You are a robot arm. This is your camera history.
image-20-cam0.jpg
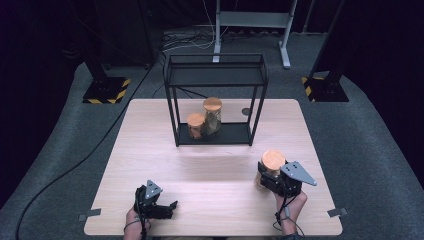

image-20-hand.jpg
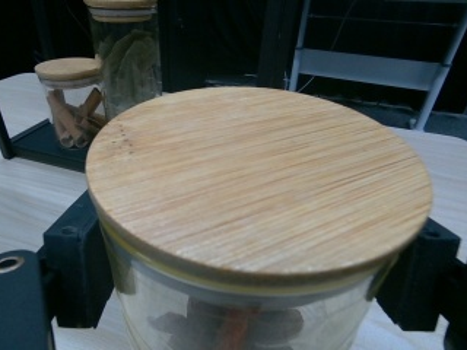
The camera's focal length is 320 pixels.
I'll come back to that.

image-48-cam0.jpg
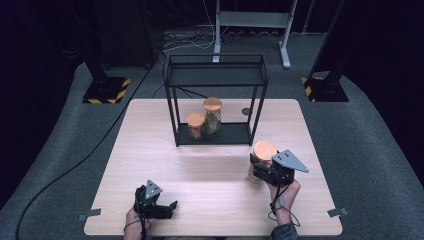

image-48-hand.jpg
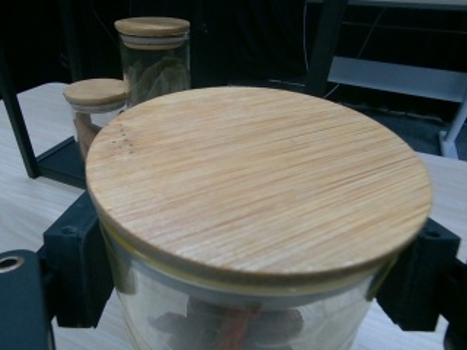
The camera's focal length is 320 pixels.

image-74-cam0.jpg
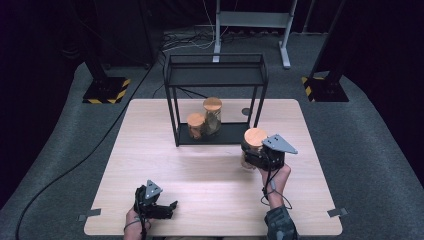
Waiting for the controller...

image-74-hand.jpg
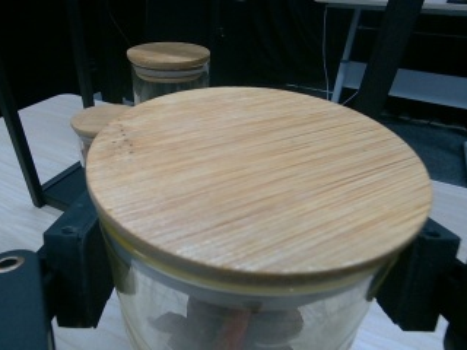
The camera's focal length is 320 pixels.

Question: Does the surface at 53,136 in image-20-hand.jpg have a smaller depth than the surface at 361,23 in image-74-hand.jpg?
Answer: yes

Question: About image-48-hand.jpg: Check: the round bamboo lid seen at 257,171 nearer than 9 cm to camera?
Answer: yes

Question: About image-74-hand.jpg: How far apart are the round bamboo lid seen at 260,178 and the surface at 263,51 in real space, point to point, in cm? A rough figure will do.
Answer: approx. 230 cm

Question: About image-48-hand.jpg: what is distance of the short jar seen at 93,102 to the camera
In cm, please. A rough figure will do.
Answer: approx. 29 cm

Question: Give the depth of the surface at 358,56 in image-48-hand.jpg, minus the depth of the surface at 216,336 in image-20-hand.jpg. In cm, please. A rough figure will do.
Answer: 184 cm

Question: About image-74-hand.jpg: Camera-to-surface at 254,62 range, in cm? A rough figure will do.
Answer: approx. 226 cm

